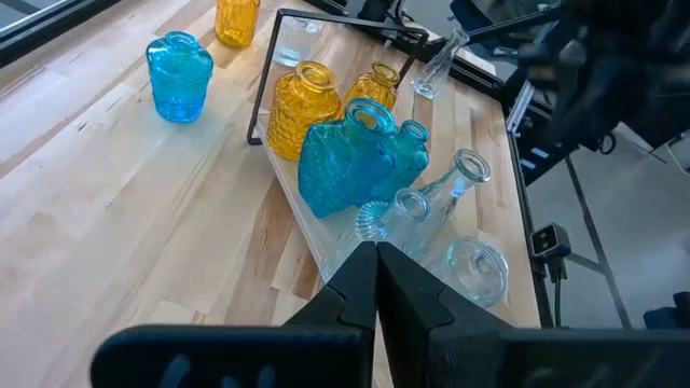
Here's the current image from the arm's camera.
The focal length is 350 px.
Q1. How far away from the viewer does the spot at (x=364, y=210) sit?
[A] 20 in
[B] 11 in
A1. [B] 11 in

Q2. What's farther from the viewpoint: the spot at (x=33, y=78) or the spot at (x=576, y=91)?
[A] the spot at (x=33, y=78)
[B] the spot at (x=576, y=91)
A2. [A] the spot at (x=33, y=78)

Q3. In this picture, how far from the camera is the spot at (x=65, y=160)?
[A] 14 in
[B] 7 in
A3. [A] 14 in

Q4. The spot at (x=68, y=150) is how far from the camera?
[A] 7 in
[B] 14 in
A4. [B] 14 in

